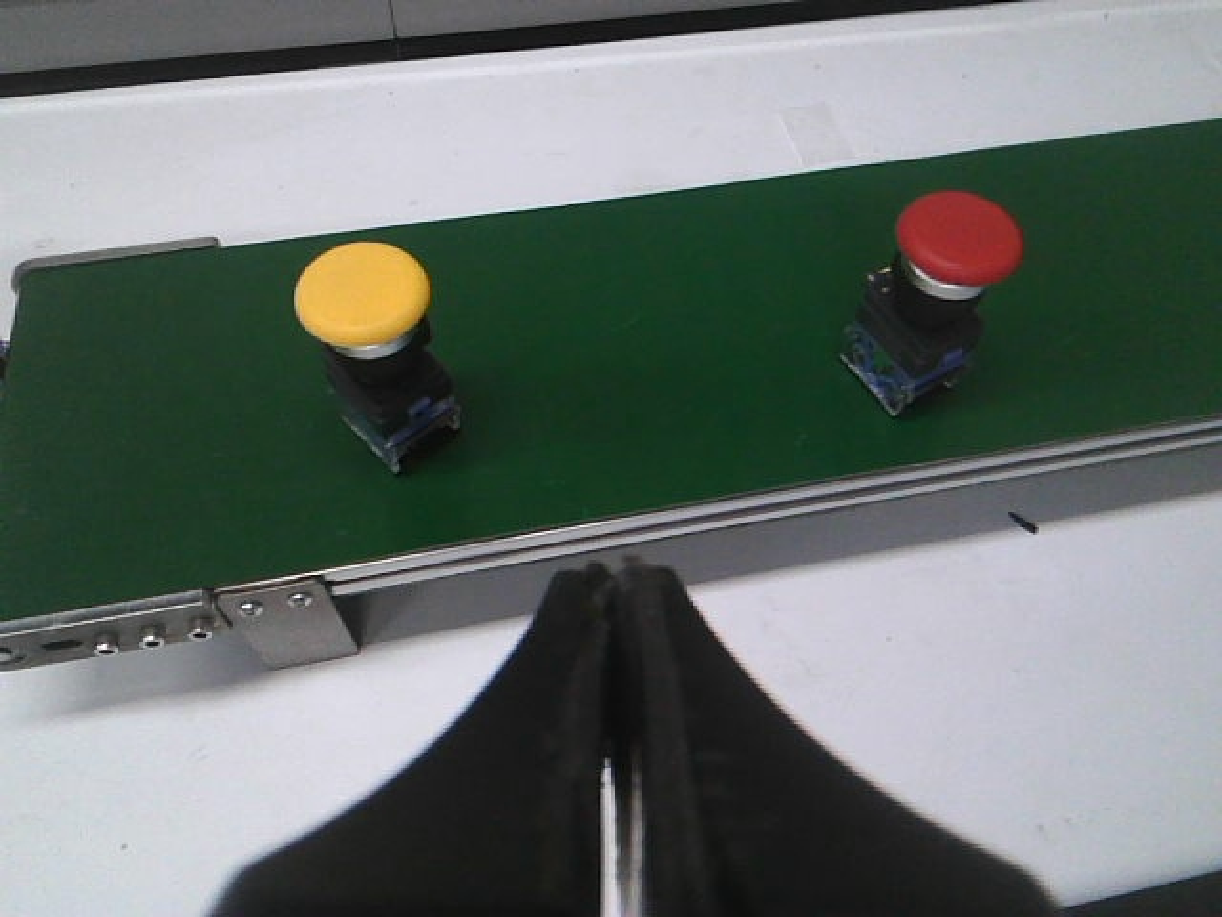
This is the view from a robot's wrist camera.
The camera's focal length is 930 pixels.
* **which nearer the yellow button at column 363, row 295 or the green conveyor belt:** the yellow button
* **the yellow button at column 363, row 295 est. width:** 3.7 cm
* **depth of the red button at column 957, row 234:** 29.2 cm
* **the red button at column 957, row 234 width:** 3.7 cm
